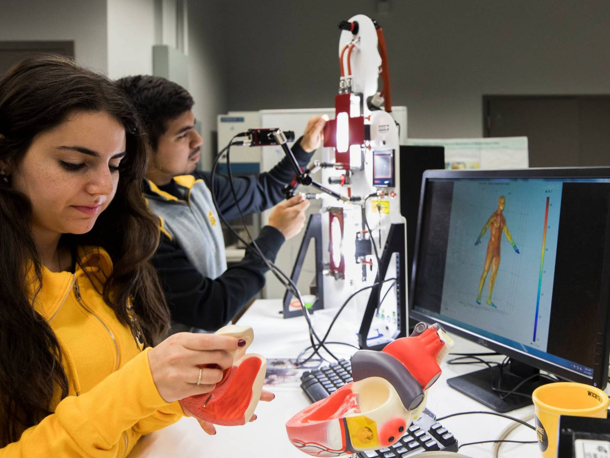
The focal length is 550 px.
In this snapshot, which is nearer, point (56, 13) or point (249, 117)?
point (56, 13)

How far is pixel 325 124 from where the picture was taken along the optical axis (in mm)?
1936

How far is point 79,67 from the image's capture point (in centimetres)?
97

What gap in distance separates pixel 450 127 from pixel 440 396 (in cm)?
441

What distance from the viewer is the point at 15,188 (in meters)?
0.91

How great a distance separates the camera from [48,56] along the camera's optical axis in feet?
3.16

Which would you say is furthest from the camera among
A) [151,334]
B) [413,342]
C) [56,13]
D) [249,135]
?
[56,13]

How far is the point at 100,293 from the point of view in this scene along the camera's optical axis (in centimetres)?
107

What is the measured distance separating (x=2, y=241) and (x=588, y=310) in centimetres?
95

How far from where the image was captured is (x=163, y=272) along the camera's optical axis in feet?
5.12

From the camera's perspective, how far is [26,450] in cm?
74

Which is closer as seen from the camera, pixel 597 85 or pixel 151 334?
pixel 151 334

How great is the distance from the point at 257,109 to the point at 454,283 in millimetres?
4354

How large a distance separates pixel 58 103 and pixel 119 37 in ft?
7.59

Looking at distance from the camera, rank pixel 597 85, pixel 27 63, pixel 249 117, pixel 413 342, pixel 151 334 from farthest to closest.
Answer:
1. pixel 597 85
2. pixel 249 117
3. pixel 151 334
4. pixel 27 63
5. pixel 413 342

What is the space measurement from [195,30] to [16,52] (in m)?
1.48

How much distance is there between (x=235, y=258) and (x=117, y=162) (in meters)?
2.81

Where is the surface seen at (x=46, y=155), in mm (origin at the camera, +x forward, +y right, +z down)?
(886, -411, -119)

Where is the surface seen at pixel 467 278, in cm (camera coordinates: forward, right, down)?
(119, 36, 11)

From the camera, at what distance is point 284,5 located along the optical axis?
5186 mm

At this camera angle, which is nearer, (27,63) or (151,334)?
(27,63)

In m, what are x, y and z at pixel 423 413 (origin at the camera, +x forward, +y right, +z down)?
(1.03, 0.22, 0.34)

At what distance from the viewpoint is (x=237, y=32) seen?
5.22m
